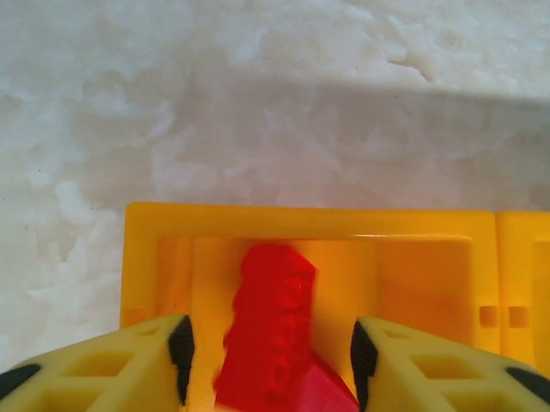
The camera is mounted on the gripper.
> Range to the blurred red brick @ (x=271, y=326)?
Approximately 0.128 metres.
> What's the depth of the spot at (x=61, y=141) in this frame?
Approximately 0.177 metres.
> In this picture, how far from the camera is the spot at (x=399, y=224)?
Approximately 0.109 metres.
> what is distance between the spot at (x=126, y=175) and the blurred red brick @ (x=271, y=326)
Approximately 0.111 metres.
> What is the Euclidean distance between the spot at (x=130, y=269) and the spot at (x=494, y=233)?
Approximately 0.116 metres.
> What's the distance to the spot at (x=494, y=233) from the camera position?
Approximately 0.111 metres.
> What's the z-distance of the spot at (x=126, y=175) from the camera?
Approximately 0.179 metres.
